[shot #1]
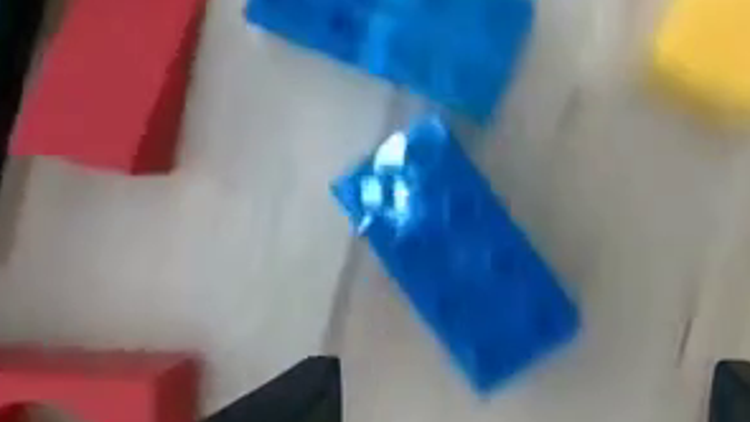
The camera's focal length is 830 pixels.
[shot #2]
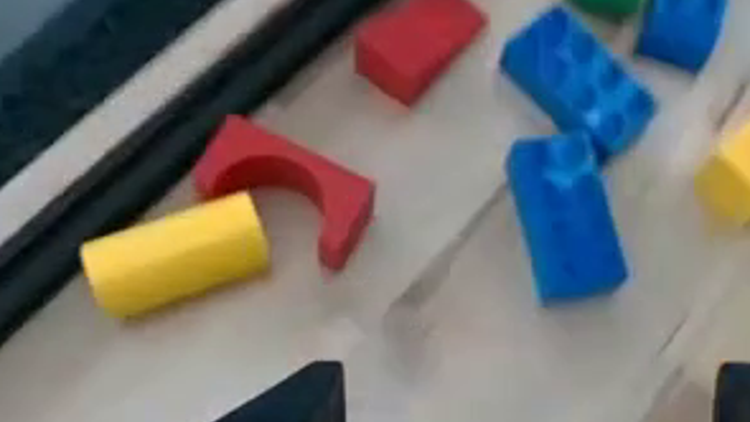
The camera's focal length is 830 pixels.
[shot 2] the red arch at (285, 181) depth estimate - 0.32 m
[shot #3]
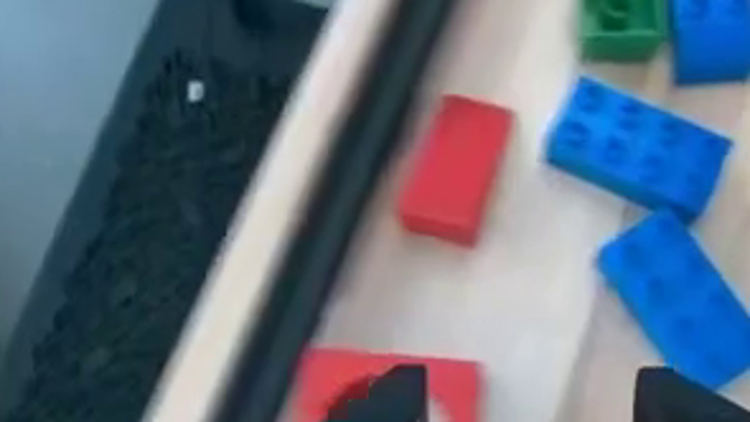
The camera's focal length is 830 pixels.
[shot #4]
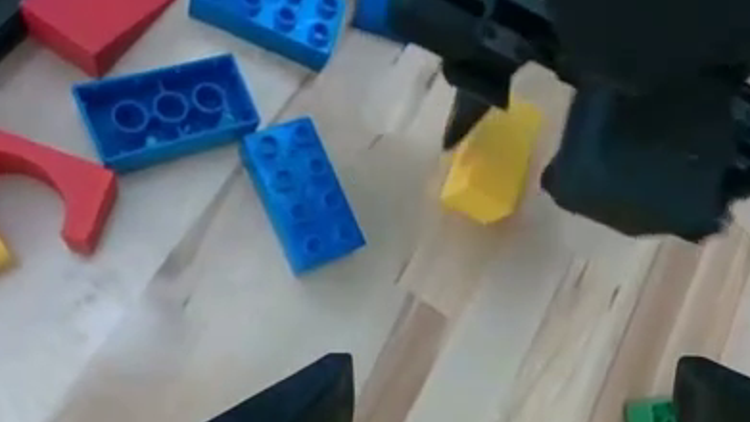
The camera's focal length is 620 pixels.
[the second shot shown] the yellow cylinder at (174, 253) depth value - 0.29 m
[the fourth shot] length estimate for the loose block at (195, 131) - 0.06 m
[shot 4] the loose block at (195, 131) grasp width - 0.04 m
